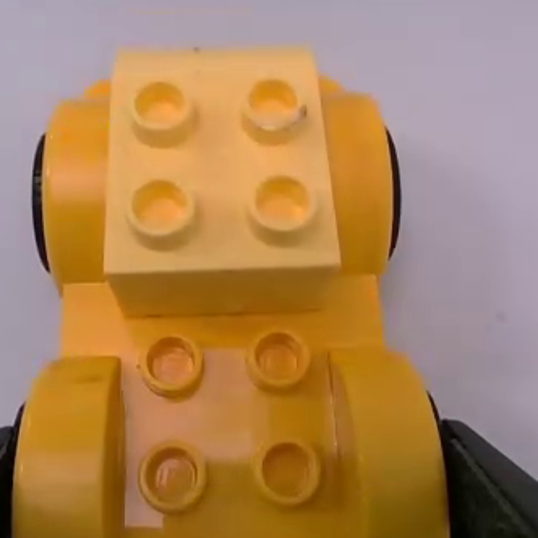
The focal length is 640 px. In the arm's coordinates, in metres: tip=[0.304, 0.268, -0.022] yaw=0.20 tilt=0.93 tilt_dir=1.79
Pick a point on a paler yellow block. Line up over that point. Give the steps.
Paler yellow block: at (221, 182)
Where the gripper would land: (233, 462)
Error right in the picture ≈ -0.001 m
Error up in the picture ≈ 0.035 m
Picture right, in the arm's axes = (cos(yaw), sin(yaw)) = (cos(0.20), sin(0.20)) = (0.980, 0.199)
Picture up, in the arm's axes = (-sin(yaw), cos(yaw)) = (-0.199, 0.980)
Move = error right × picture right + error up × picture up = -0.001 × (0.980, 0.199) + 0.035 × (-0.199, 0.980) = (-0.008, 0.034) m
New position = tip + move = (0.304, 0.268) + (-0.008, 0.034) = (0.296, 0.302) m
Distance to move = √((-0.008)² + 0.034²) = 0.035 m
Lined up already (within 0.02 m)? 0.035 ≥ 0.02, so no
